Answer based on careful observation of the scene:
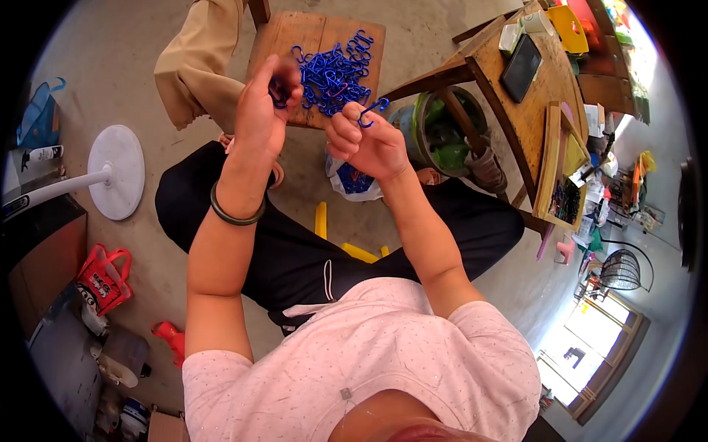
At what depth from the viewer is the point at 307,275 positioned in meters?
0.406

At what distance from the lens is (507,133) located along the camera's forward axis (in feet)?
1.249

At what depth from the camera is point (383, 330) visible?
0.228 meters

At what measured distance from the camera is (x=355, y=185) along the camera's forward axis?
2.606ft

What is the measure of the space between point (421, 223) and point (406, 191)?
0.055 meters

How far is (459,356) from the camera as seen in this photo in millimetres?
193

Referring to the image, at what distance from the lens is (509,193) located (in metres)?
1.181

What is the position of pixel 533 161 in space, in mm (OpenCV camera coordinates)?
(430, -129, 395)

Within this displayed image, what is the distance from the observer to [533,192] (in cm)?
43.3

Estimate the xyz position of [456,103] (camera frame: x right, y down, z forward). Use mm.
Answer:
(263, -283, 472)

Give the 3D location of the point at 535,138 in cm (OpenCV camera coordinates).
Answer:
(44.2, -18.6, 38.3)

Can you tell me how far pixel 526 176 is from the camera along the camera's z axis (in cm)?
42.8

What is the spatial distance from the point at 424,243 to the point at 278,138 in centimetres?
26.0

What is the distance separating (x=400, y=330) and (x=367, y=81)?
1.559ft

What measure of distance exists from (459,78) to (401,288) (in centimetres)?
44.8

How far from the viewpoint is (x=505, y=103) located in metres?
0.325

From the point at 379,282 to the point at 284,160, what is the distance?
52.6 cm
